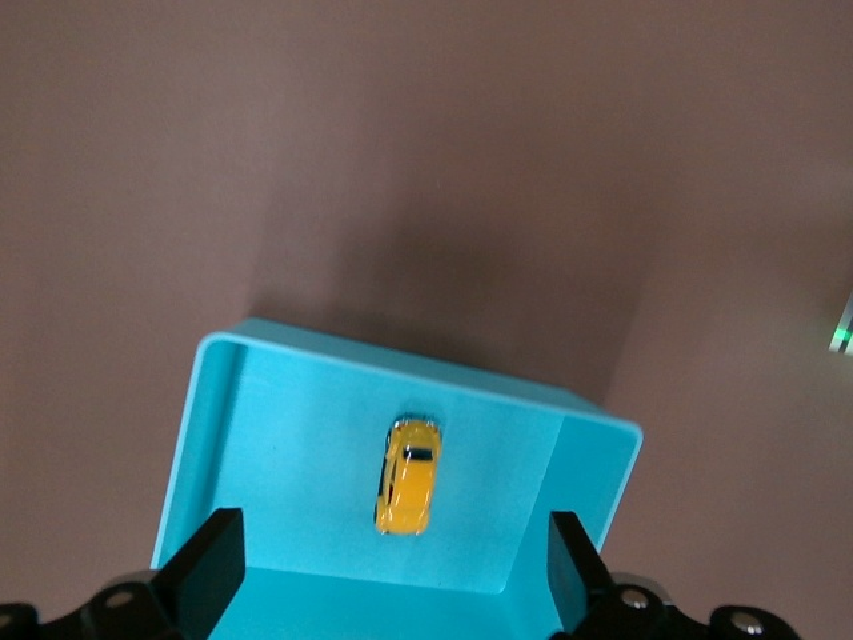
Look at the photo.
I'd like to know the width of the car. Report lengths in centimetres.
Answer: 4.8
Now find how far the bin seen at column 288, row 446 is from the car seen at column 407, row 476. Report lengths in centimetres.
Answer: 10.5
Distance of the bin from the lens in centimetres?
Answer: 43.9
